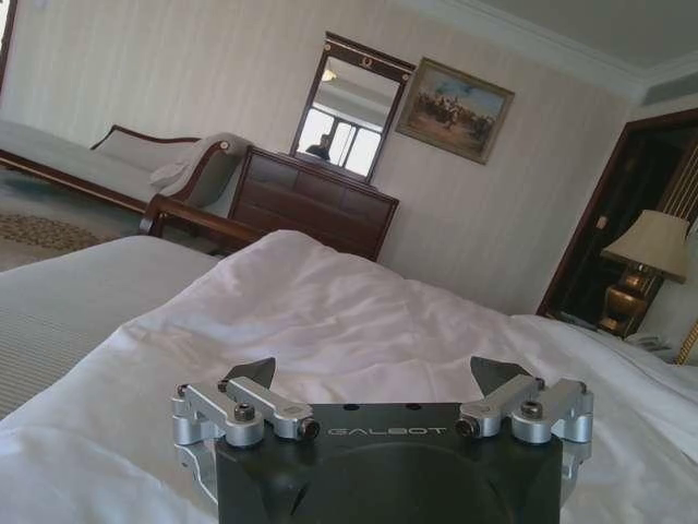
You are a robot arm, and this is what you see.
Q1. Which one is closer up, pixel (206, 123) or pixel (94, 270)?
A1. pixel (94, 270)

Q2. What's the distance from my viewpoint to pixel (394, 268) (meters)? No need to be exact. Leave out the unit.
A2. 3.7

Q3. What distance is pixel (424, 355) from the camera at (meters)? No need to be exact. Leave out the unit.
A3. 0.9

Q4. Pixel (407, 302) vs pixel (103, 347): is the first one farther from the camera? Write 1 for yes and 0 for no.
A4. 1

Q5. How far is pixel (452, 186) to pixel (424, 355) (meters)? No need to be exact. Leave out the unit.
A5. 2.9

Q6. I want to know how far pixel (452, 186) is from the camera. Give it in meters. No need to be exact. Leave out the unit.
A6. 3.6

